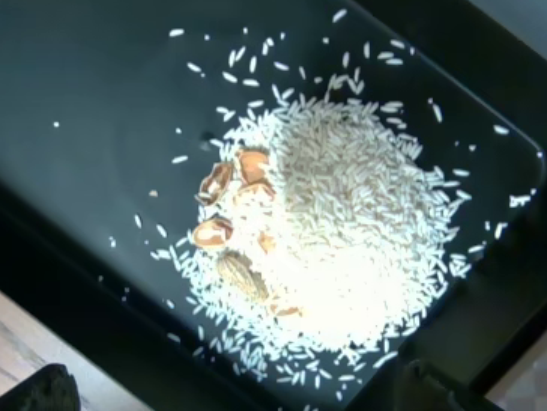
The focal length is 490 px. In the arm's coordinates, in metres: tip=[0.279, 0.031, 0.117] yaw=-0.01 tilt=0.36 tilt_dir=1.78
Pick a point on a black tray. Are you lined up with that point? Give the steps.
Black tray: at (59, 54)
Spot straight below the gripper: (252, 264)
Error right in the picture ~ -0.088 m
Error up in the picture ~ 0.091 m
Picture right, in the arm's axes = (cos(yaw), sin(yaw)) = (cos(-0.01), sin(-0.01)) = (1.000, -0.010)
Picture up, in the arm's axes = (-sin(yaw), cos(yaw)) = (0.010, 1.000)
Move = error right * picture right + error up * picture up = -0.088 * (1.000, -0.010) + 0.091 * (0.010, 1.000) = (-0.087, 0.092) m
Goal = tip + move = (0.279, 0.031) + (-0.087, 0.092) = (0.192, 0.123) m
Length of the move = sqrt((-0.087)**2 + 0.092**2) = 0.127 m
Lined up (within 0.02 m)? 0.127 >= 0.02, so no
